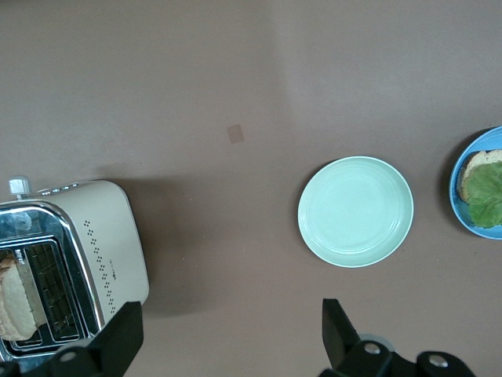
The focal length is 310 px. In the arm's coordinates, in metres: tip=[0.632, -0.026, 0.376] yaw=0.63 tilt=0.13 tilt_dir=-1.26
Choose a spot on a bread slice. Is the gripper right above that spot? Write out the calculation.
Bread slice: at (12, 302)
Where the gripper would land: (256, 181)
Error right in the image: about -0.292 m
Error up in the image: about -0.107 m
Image right, in the arm's axes = (cos(yaw), sin(yaw)) = (cos(0.63), sin(0.63)) = (0.808, 0.589)
Image up, in the arm's axes = (-sin(yaw), cos(yaw)) = (-0.589, 0.808)
Move = error right * image right + error up * image up = -0.292 * (0.808, 0.589) + (-0.107) * (-0.589, 0.808) = (-0.173, -0.258) m
New position = tip + move = (0.632, -0.026) + (-0.173, -0.258) = (0.459, -0.284) m
Length of the move = sqrt((-0.173)^2 + (-0.258)^2) = 0.311 m
Lined up (within 0.02 m)? 0.311 >= 0.02, so no
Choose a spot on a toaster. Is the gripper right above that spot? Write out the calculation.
Toaster: at (102, 244)
Where the gripper would land: (256, 181)
Error right in the image: about -0.218 m
Error up in the image: about -0.065 m
Image right, in the arm's axes = (cos(yaw), sin(yaw)) = (cos(0.63), sin(0.63)) = (0.808, 0.589)
Image up, in the arm's axes = (-sin(yaw), cos(yaw)) = (-0.589, 0.808)
Move = error right * image right + error up * image up = -0.218 * (0.808, 0.589) + (-0.065) * (-0.589, 0.808) = (-0.138, -0.181) m
New position = tip + move = (0.632, -0.026) + (-0.138, -0.181) = (0.494, -0.207) m
Length of the move = sqrt((-0.138)^2 + (-0.181)^2) = 0.228 m
Lined up (within 0.02 m)? 0.228 >= 0.02, so no
